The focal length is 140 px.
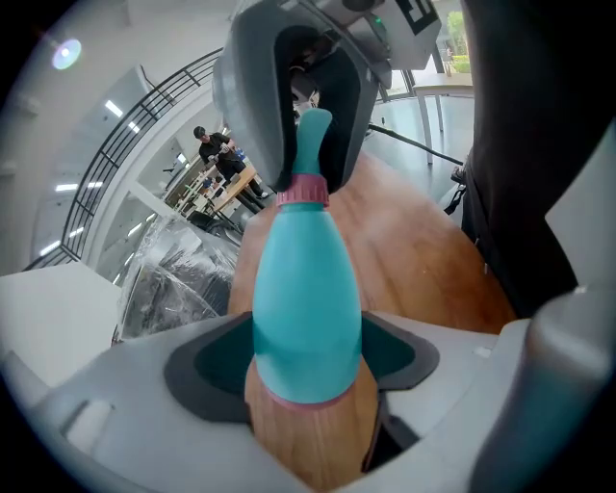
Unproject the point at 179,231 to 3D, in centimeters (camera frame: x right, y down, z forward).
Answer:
(-53.5, -4.7, 49.1)

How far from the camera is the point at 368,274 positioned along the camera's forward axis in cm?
23.9

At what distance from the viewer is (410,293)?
0.186 m

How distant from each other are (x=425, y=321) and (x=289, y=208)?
22.9 cm

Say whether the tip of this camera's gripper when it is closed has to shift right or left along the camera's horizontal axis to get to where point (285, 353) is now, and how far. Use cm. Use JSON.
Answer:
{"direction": "left", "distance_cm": 1.9}

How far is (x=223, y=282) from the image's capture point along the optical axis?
55.0cm

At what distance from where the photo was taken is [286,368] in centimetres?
6.1

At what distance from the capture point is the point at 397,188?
0.295 metres

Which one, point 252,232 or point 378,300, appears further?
point 252,232

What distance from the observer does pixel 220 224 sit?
1.319 metres

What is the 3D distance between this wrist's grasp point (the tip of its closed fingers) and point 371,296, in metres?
0.147

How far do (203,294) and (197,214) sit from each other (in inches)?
41.06

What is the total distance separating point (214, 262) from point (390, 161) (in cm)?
195.4

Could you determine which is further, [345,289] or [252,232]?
[252,232]

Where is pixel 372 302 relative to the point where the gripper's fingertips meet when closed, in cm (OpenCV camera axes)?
(9.4, 4.2, 10.1)

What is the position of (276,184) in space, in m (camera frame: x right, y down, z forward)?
(-0.014, -0.026, 0.061)

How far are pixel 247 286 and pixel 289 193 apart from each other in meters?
0.395

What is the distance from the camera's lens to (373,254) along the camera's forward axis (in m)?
0.252

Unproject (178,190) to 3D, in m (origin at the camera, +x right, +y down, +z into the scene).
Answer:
(-2.975, -1.213, 2.588)

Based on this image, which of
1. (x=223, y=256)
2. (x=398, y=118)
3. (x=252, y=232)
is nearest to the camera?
(x=252, y=232)

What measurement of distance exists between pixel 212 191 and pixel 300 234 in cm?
379.7

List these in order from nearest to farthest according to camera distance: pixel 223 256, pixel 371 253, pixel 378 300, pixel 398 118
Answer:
pixel 378 300 → pixel 371 253 → pixel 223 256 → pixel 398 118

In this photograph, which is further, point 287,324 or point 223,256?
point 223,256

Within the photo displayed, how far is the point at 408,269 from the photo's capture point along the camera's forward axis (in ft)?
0.673

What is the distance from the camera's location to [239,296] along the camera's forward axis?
39.1 cm

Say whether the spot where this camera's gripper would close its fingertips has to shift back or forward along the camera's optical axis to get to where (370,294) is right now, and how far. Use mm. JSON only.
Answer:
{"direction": "forward", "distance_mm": 110}
